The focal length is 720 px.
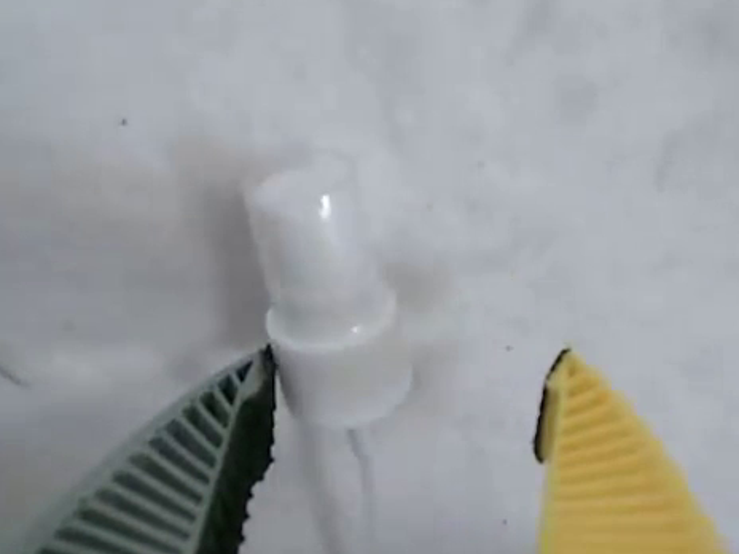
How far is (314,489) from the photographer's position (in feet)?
0.555

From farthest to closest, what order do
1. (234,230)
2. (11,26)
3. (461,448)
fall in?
(461,448), (234,230), (11,26)

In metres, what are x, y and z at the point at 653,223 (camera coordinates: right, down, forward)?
(0.058, -0.011, 0.150)

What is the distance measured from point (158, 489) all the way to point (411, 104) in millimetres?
73

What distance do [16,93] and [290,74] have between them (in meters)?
0.042

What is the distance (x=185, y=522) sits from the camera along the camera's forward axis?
9.0cm

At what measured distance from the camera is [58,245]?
12.1 centimetres

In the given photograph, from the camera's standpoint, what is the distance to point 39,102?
108mm

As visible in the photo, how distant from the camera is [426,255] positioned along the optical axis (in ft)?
0.463

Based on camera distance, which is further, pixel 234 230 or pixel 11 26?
pixel 234 230

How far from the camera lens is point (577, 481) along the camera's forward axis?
0.099 m

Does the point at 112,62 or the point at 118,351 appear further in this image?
the point at 118,351

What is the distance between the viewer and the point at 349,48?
0.378 feet

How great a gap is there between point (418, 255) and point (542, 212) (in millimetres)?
26

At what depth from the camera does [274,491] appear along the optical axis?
0.546 ft

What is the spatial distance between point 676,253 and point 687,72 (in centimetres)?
4.1

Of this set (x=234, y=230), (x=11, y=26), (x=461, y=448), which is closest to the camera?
(x=11, y=26)

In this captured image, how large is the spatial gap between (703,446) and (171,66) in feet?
0.539

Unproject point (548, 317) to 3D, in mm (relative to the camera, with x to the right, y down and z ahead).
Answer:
(39, 9, 158)

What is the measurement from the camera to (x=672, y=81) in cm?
13.3

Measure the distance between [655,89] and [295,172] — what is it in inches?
2.65

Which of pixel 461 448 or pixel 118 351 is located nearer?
pixel 118 351

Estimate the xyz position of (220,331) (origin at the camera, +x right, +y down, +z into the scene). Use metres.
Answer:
(-0.029, 0.011, 0.139)
